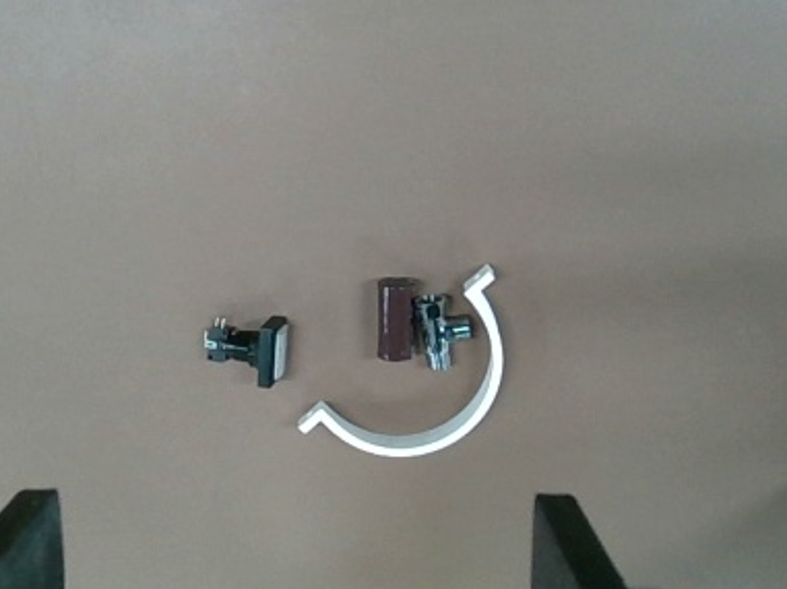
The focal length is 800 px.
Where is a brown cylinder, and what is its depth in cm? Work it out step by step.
Position in the image: (397, 290)
Edge pixels: (398, 277), (398, 360)
Size in pixels = 360 - 277 = 83 px
Physical size ~ 6.5 cm
Distance from the camera = focal length * physical size / size in pixels = 800 * 6.5 / 83 = 62.7 cm
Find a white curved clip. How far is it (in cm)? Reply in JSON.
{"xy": [393, 445], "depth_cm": 64.7}
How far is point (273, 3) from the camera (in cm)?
59.8
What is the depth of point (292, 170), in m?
0.623
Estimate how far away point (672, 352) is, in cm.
63.5
